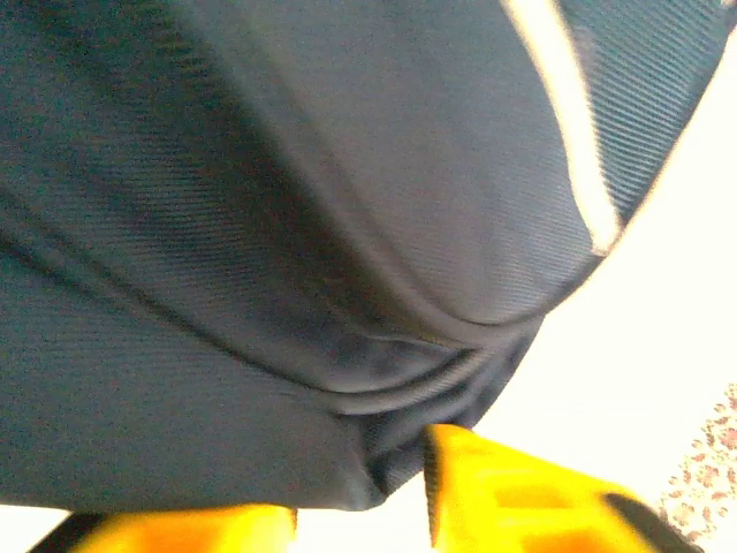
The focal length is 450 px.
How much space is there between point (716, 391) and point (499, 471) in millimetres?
732

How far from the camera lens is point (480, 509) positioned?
61mm

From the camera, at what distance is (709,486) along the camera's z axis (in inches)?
22.82

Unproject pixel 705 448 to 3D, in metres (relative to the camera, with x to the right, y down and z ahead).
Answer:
(0.460, 0.225, 0.599)

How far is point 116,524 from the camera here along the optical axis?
0.057m

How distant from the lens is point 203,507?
0.061 m

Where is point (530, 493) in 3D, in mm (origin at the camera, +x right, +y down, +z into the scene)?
(27, 34, 72)

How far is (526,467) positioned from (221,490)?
0.048 metres

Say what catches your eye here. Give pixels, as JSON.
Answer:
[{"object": "bag", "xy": [289, 196]}]

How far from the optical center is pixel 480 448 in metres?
0.078

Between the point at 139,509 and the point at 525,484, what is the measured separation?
0.187 ft

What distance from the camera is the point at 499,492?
0.238ft

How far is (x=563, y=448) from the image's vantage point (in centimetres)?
46.7

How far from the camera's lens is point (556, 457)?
0.465 metres
